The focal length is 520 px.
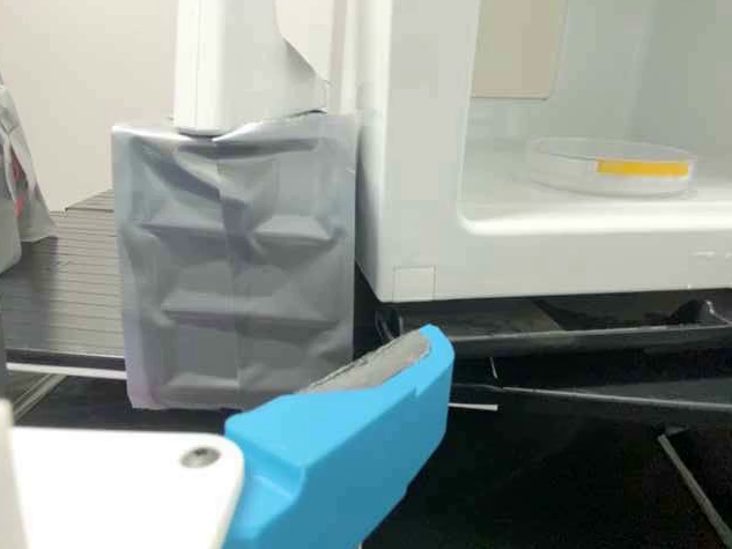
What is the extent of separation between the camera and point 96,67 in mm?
511

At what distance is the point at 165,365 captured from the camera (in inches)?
8.16

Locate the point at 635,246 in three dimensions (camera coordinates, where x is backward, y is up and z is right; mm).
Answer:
(-233, 12, 120)

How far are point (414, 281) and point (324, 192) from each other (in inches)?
2.31

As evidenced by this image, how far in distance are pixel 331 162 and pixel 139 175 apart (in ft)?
0.218

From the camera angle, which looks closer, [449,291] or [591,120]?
[449,291]

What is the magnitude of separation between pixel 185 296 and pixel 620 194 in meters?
0.221

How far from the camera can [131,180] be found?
0.588 feet

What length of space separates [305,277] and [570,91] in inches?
14.65

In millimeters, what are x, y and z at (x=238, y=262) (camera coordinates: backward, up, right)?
(-194, 4, -47)

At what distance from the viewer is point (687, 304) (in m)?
0.249

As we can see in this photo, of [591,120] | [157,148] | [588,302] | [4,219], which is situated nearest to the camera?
[157,148]

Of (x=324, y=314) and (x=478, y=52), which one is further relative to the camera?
(x=478, y=52)

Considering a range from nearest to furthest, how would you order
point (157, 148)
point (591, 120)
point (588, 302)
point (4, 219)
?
point (157, 148)
point (588, 302)
point (4, 219)
point (591, 120)

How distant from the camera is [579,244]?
230 millimetres

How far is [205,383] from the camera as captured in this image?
8.33 inches

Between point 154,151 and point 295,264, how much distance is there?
62 millimetres

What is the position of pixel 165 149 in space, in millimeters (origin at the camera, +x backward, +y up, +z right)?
(-177, 42, -68)

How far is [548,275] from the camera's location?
0.233 meters

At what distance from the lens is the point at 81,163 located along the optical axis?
1.782 feet

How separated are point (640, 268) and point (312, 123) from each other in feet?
0.526

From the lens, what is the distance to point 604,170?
27.1cm
